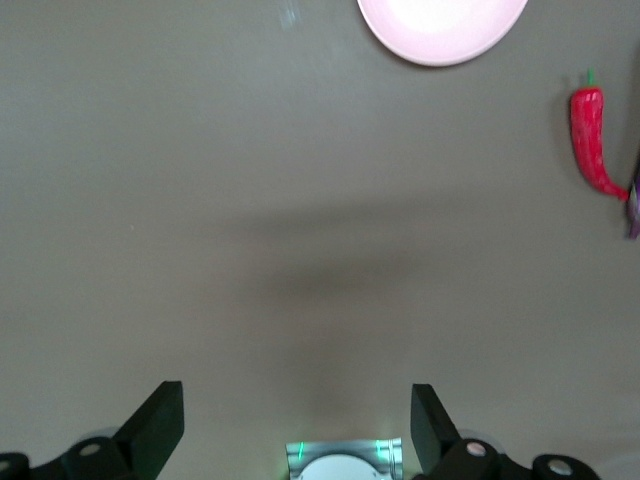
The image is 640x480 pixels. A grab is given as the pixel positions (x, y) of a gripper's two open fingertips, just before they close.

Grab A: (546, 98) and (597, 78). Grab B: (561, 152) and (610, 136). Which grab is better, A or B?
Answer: B

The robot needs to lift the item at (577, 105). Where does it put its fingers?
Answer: [[567, 151], [604, 137]]

